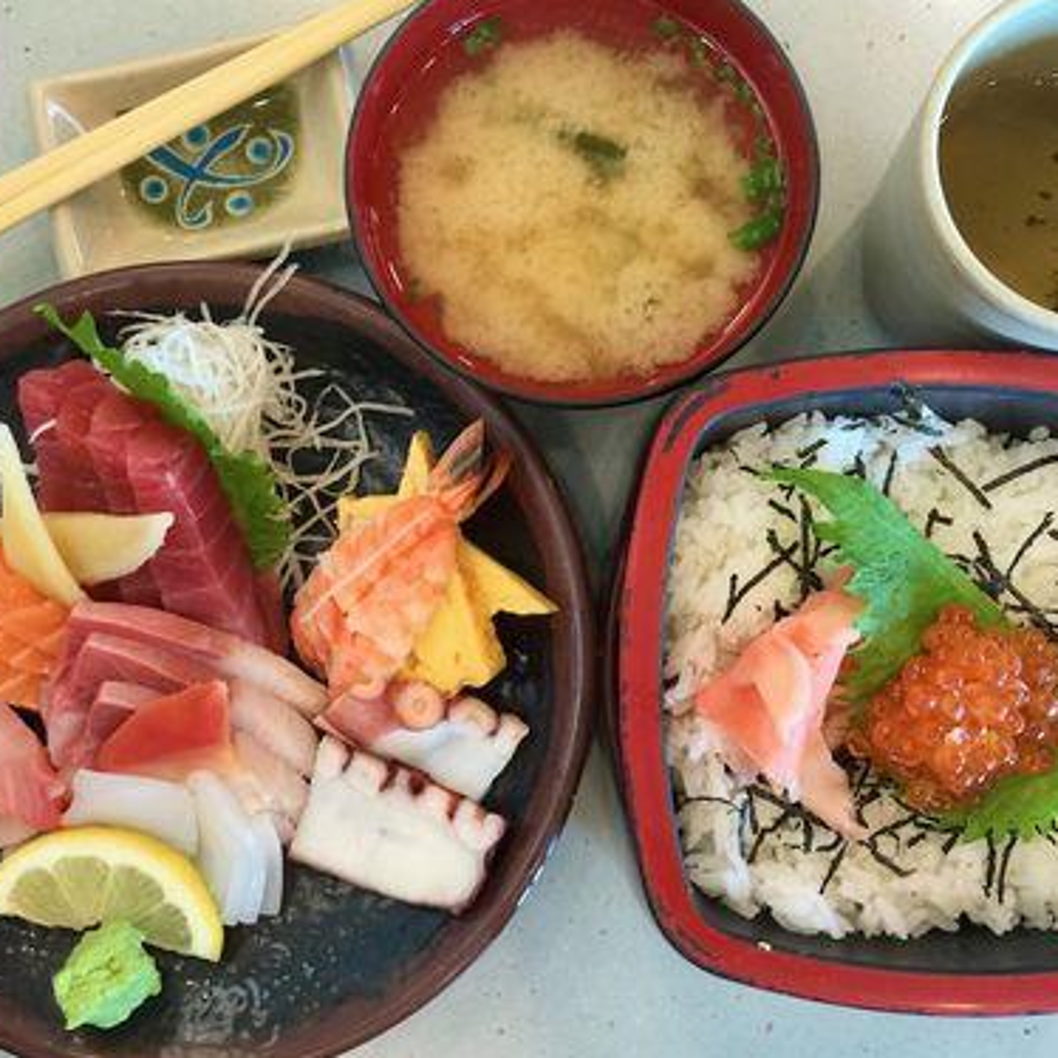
The depth of the blue patterned dish seen at (202,165) is 64 centimeters.
Measured in 3D, the distance from the shredded daikon radish seen at (267,408) to the blue patterned dish seen at (202,165) is 7 centimeters.
The shredded daikon radish seen at (267,408) has a depth from the camera of 61 centimeters.
distance from pixel (796,431) to pixel (917,388) is roughly 3 centimeters
Pixel (705,292) has a depth from the camera of 58 centimeters.
The estimated depth of pixel (917,388) from the camera is 56 centimeters.
Pixel (991,886) has a depth from the camera of 57 centimeters.
